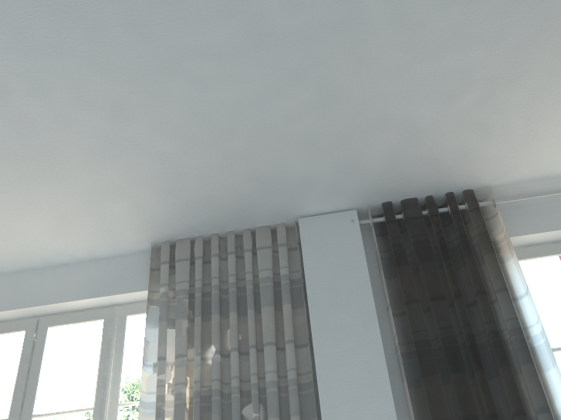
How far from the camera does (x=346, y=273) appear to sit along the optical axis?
4.07m

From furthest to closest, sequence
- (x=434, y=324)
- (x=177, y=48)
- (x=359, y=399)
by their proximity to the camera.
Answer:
1. (x=434, y=324)
2. (x=359, y=399)
3. (x=177, y=48)

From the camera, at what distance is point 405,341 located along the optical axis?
3853 millimetres

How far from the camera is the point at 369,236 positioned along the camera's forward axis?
4.36m

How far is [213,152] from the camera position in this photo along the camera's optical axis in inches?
154

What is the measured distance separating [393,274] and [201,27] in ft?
6.13

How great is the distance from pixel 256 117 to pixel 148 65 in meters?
0.66

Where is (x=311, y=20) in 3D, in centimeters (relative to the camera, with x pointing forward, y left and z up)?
(328, -15, 91)

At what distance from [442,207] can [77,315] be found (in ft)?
8.07

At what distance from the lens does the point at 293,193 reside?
13.9ft

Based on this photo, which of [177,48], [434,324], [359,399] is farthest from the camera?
[434,324]

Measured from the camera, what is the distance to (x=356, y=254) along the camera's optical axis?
4143 mm

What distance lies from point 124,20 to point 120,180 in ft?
3.69

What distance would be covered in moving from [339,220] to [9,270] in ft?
7.44

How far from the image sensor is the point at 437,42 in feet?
11.3

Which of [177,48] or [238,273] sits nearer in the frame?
[177,48]

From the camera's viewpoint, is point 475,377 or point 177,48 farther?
point 475,377

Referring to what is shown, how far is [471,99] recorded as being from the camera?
3.74 metres

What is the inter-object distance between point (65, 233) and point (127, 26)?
5.46ft

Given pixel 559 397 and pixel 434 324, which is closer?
pixel 559 397

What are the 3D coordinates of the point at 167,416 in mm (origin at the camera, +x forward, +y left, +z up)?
(3753, 622, -1131)

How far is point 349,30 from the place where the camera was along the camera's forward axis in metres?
3.34

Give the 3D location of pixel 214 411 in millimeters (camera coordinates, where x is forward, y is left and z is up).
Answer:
(3672, 355, -1074)
